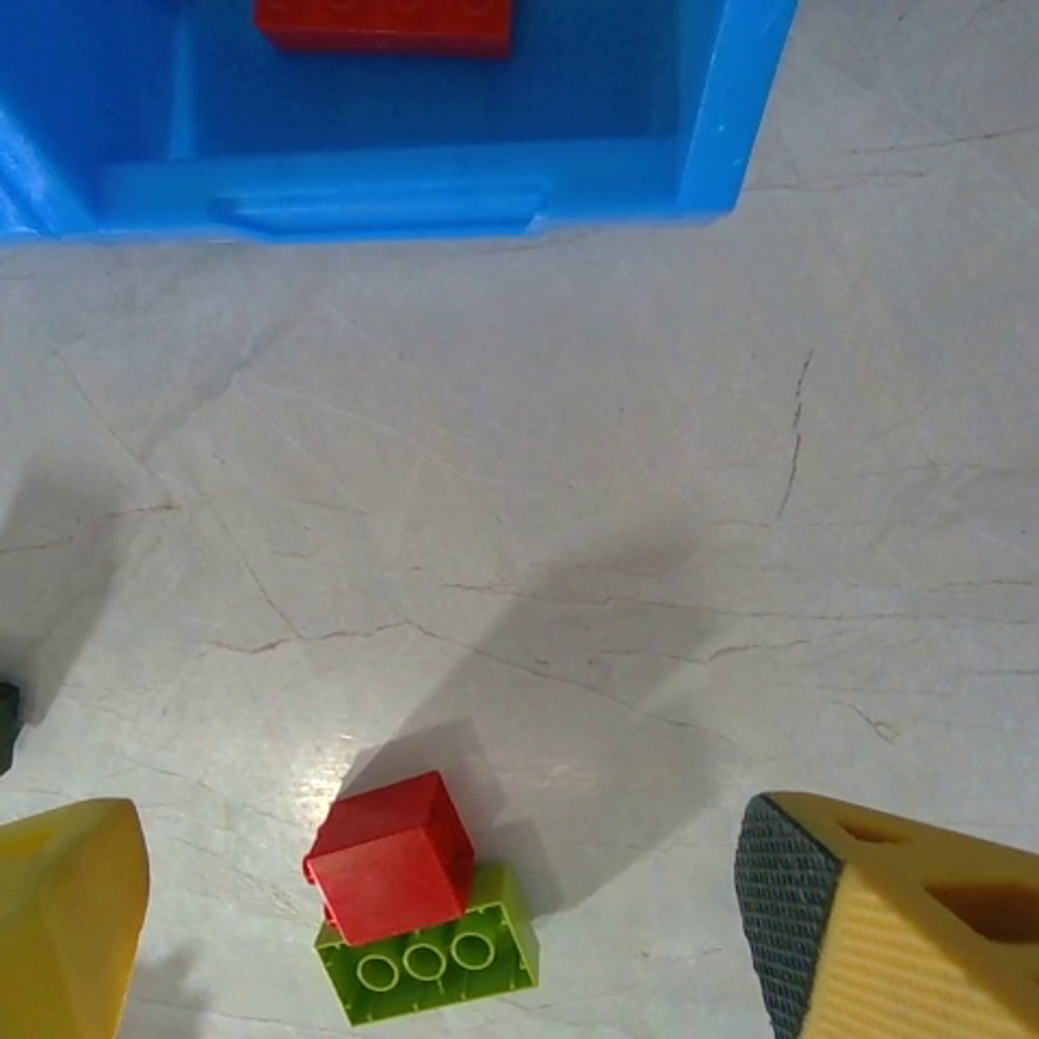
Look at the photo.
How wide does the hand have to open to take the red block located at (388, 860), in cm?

approx. 4.8 cm

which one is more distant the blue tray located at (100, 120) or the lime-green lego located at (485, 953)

the lime-green lego

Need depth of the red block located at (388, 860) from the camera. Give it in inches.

approx. 9.7 in

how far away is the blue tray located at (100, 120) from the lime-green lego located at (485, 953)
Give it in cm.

approx. 25.5 cm

